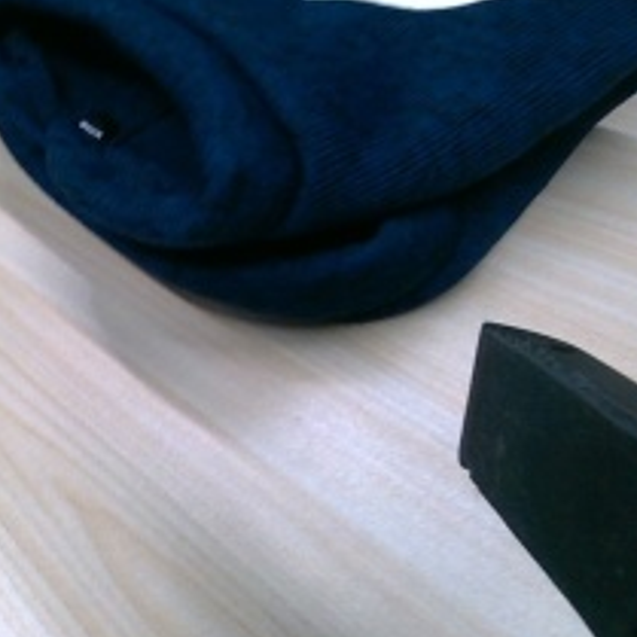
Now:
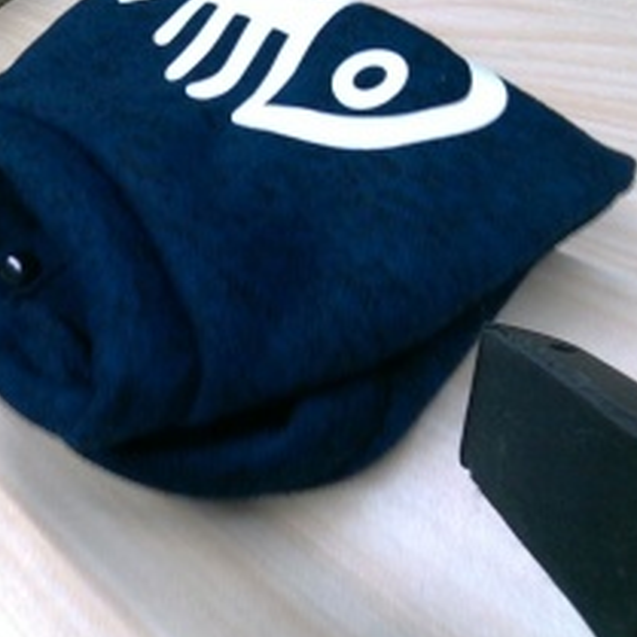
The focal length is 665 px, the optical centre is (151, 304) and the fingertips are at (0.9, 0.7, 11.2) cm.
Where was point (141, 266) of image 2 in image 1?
[242, 86]
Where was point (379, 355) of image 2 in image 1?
[461, 176]
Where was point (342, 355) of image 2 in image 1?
[429, 171]
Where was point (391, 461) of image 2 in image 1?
[459, 293]
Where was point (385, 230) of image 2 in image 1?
[465, 70]
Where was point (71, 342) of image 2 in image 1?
[162, 173]
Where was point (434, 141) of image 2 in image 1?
out of view
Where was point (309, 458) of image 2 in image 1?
[395, 269]
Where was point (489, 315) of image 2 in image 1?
[548, 172]
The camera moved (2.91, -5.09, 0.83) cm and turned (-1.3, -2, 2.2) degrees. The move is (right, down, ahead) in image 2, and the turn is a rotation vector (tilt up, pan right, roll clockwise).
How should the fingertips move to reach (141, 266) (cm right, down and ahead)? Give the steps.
In image 1: (242, 86)
Lens distortion: small
Corrected for the turn = (242, 86) rotated by (1.3, 2, -2.2) degrees = (258, 64)
Disparity in y = 64 - 266 = -202 px
Pixels from centre = 64 - 304 = -240 px
Depth = (focal length * move down - pixels from centre * move ahead) / disparity = (665 * (-5.09) - (-240) * 0.83) / (-202) = (-3384.85 - (-199.2)) / (-202) = -3185.65 / (-202) = 15.8 cm
Right of the camera = (x - centre x) * depth / focal length = (141 - 151) * 15.8 / 665 = -0.2 cm
Down from the camera = (y - centre y) * depth / focal length = (266 - 304) * 15.8 / 665 = -0.9 cm
Offset = (right, down, depth) - fingertips = (-0.2, -0.9, 15.8) - (0.9, 0.7, 11.2) = (-1.1, -1.6, 4.6) cm
Is that point where the fingertips would close? no
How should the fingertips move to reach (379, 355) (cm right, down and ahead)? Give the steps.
In image 1: (461, 176)
Lens distortion: small
Corrected for the turn = (461, 176) rotated by (1.3, 2, -2.2) degrees = (486, 145)
Disparity in y = 145 - 355 = -210 px
Pixels from centre = 145 - 304 = -159 px
Depth = (focal length * move down - pixels from centre * move ahead) / disparity = (665 * (-5.09) - (-159) * 0.83) / (-210) = (-3384.85 - (-131.97)) / (-210) = -3252.88 / (-210) = 15.5 cm
Right of the camera = (x - centre x) * depth / focal length = (379 - 151) * 15.5 / 665 = 5.3 cm
Down from the camera = (y - centre y) * depth / focal length = (355 - 304) * 15.5 / 665 = 1.2 cm
Offset = (right, down, depth) - fingertips = (5.3, 1.2, 15.5) - (0.9, 0.7, 11.2) = (4.4, 0.5, 4.3) cm
Is that point where the fingertips would close? no
